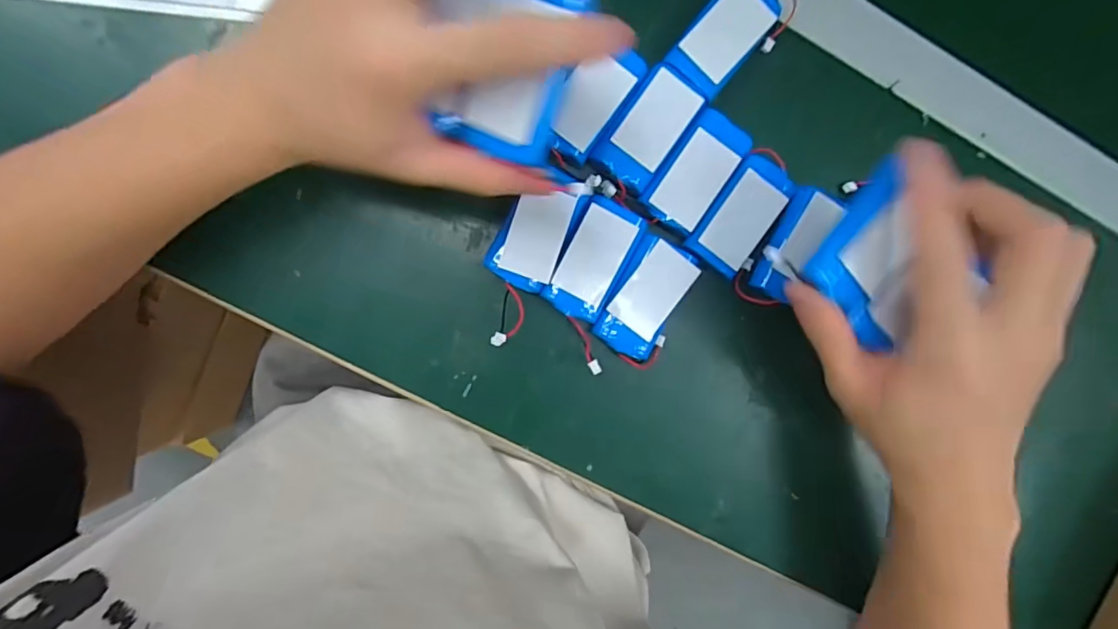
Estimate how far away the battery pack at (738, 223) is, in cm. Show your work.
Edge pixels: (776, 164), (705, 262)
True span ≈ 7.0 cm
Apparent span = √((776 - 705)² + (262 - 164)²) = 121 px
Focal length ≈ 520 px
Depth = focal length · true span / apparent span = 520 · 7.0 / 121 = 30.1 cm
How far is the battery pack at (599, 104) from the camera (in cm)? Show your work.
Edge pixels: (630, 50), (557, 152)
True span ≈ 6.9 cm
Apparent span = √((630 - 557)² + (152 - 50)²) = 125 px
Depth = focal length · true span / apparent span = 520 · 6.9 / 125 = 28.7 cm
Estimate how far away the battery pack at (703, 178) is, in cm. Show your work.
Edge pixels: (732, 123), (661, 221)
True span ≈ 6.9 cm
Apparent span = √((732 - 661)² + (221 - 123)²) = 121 px
Depth = focal length · true span / apparent span = 520 · 6.9 / 121 = 29.7 cm
